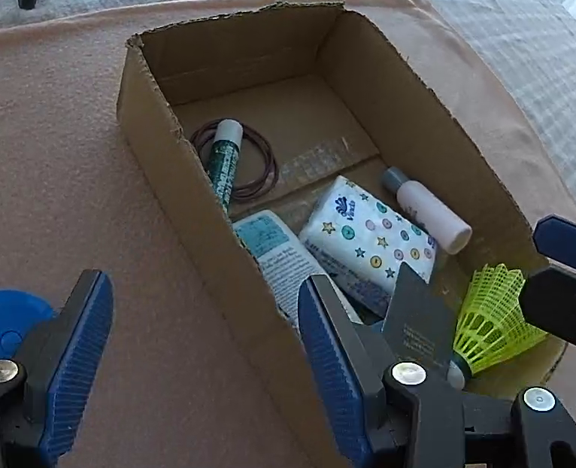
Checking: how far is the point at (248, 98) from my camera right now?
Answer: Close to 11.5 in.
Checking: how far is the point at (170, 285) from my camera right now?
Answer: Close to 8.8 in.
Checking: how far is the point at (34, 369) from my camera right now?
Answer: Close to 2.9 in.
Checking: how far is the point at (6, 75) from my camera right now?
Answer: Close to 9.0 in.
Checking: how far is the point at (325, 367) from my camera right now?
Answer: Close to 3.8 in.
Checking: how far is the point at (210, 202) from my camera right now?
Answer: Close to 7.2 in.
